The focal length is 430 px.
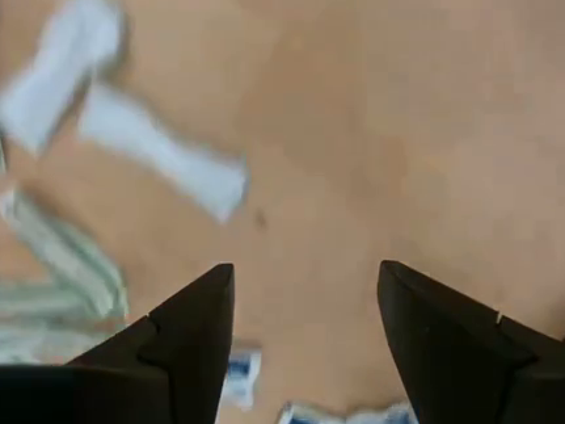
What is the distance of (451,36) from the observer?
0.19 m

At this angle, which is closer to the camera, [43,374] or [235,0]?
[43,374]

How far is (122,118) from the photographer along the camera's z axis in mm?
204

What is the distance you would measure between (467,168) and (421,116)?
37 mm

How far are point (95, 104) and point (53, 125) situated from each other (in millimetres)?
25

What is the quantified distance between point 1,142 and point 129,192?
68 mm

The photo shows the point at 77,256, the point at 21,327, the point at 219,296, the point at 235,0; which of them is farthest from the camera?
the point at 21,327

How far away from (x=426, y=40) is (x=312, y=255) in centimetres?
12.1

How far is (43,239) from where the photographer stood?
227 millimetres

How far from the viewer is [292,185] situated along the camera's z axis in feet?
0.73

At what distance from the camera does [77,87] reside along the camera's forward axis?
19.8 cm

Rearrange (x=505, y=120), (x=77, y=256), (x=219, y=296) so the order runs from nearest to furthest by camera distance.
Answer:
(x=219, y=296), (x=505, y=120), (x=77, y=256)

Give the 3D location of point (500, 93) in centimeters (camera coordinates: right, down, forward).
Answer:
(10.3, -5.6, 20.4)

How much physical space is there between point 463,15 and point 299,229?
0.13 m

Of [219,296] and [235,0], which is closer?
[219,296]

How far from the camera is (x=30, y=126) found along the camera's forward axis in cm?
20.5

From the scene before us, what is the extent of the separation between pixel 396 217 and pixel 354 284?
0.150 ft

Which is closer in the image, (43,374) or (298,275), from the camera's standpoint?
(43,374)

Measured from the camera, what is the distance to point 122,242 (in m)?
0.23

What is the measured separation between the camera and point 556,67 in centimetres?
19.9

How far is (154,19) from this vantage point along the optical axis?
18.9 centimetres

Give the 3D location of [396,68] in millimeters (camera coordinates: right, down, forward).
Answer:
(53, -66, 199)

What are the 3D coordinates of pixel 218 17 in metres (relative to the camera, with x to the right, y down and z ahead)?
(-0.029, -0.088, 0.189)
